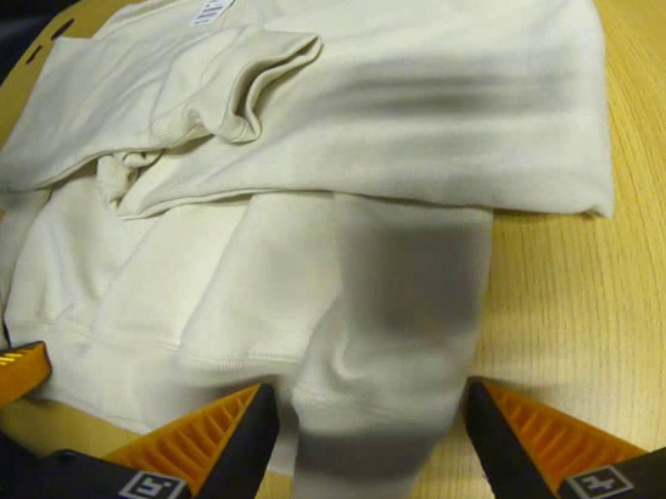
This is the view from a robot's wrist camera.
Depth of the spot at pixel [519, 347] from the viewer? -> 13.6 centimetres
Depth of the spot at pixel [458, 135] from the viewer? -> 14.9 centimetres
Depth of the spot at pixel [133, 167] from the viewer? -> 21.5 centimetres
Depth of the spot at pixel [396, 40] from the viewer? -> 18.3 centimetres
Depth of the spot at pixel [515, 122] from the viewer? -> 14.4 centimetres
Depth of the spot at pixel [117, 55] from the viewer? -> 29.7 centimetres
